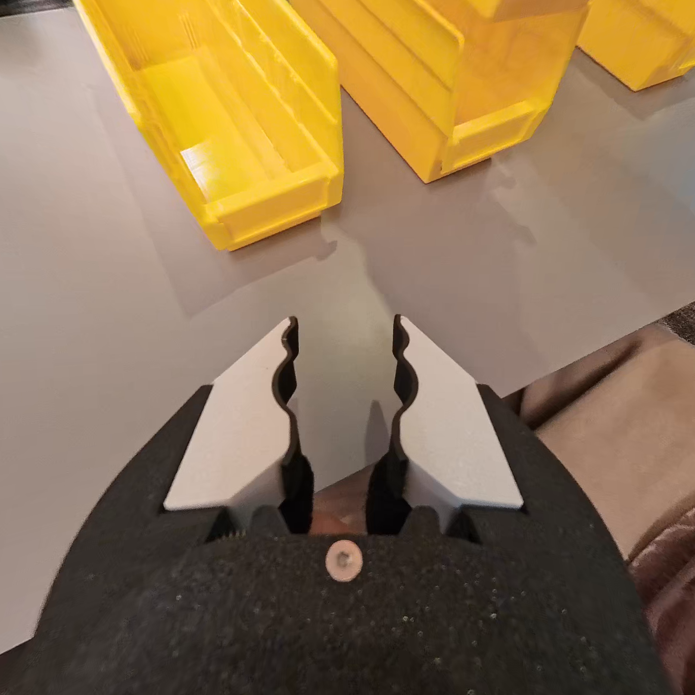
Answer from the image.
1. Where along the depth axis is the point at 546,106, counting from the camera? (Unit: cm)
23.2 cm
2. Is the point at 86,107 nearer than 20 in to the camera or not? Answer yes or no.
yes
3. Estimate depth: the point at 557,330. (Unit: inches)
8.7 in
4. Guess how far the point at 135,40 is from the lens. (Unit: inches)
11.7 in
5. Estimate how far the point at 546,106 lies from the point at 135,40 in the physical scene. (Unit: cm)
38.0 cm
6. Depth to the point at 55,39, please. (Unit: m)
0.324 m
